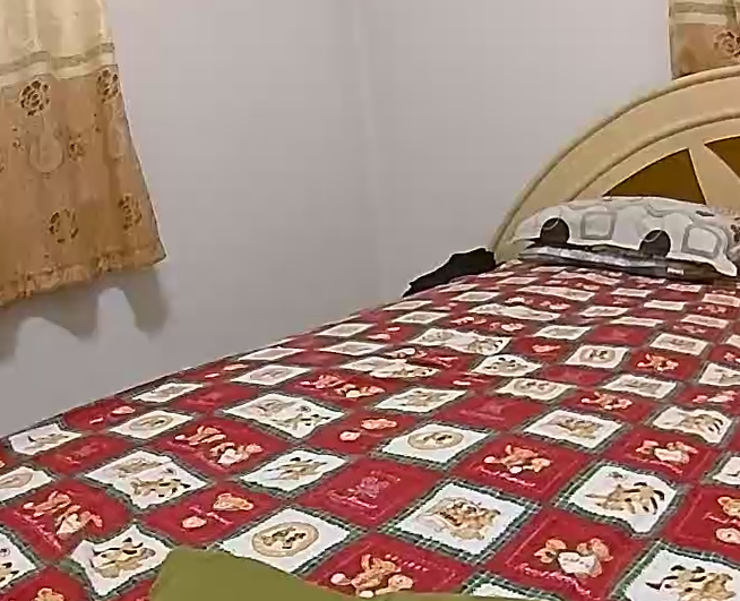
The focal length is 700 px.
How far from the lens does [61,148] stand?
5.333 feet

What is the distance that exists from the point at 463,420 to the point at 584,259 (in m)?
1.033

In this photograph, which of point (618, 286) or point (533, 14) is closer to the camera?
point (618, 286)

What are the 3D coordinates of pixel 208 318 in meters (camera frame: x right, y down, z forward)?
(-0.474, 0.043, 2.035)

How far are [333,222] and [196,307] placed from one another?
23.85 inches

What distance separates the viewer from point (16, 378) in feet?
5.236

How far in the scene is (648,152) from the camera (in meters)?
1.813

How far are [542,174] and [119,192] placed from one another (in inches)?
47.10

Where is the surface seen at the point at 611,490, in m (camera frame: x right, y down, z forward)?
(0.193, 0.142, 0.512)

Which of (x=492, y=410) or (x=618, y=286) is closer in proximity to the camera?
(x=492, y=410)

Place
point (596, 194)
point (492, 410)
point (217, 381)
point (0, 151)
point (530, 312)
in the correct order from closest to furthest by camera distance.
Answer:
point (492, 410) < point (217, 381) < point (530, 312) < point (0, 151) < point (596, 194)

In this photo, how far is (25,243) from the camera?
1.564m

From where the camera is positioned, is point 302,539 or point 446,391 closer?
point 302,539

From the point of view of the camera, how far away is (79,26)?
5.359 ft

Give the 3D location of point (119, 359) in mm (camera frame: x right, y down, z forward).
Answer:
(-682, 137, 1818)

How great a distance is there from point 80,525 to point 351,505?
23.6 cm

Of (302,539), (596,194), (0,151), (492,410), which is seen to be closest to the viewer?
(302,539)

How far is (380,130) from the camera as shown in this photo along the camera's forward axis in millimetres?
2449

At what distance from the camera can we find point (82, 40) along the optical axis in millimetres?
1639

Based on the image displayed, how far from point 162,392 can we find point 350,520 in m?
0.490

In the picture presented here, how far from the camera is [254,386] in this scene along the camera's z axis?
0.881m

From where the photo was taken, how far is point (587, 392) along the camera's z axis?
2.446 ft

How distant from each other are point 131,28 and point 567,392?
5.415 ft
